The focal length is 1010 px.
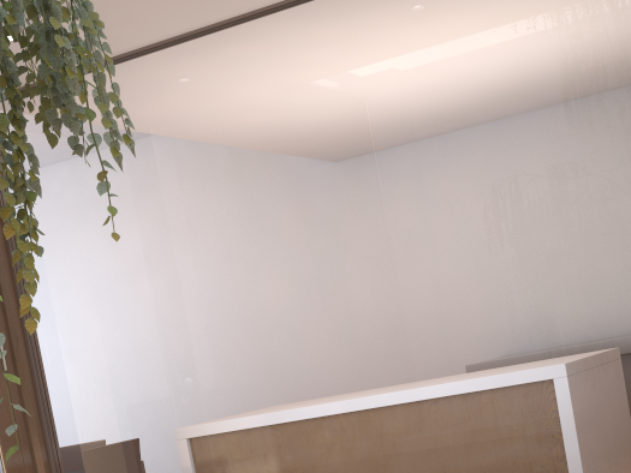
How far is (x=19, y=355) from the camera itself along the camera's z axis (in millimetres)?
5302

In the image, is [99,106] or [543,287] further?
[543,287]

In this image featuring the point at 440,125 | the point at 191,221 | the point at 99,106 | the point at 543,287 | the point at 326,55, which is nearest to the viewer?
the point at 99,106

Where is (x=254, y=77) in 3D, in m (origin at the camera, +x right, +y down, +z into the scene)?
(-0.25, -0.66, 4.65)

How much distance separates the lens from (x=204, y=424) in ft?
15.7

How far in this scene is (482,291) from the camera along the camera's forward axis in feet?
13.3

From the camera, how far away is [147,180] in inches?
195

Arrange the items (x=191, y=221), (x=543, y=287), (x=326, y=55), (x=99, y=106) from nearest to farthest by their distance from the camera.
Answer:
(x=99, y=106) < (x=543, y=287) < (x=326, y=55) < (x=191, y=221)

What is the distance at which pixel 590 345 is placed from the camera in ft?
12.4

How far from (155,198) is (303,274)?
32.7 inches

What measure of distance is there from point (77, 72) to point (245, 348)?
9.93 ft

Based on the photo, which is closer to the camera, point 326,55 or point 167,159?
point 326,55

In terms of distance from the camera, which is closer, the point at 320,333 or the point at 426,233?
the point at 426,233

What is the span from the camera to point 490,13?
4044mm

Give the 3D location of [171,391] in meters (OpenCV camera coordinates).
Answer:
(-0.63, 0.72, 4.89)

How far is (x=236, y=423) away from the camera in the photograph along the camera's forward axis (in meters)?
4.69

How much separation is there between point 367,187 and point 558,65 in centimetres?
95

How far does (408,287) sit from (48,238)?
6.24 feet

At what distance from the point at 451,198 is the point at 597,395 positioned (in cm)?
100

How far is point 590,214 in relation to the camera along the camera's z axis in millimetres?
3796

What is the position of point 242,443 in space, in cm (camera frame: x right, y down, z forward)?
(-32, 93, 468)

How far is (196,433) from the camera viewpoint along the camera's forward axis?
4.81m

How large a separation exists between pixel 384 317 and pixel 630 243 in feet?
3.62
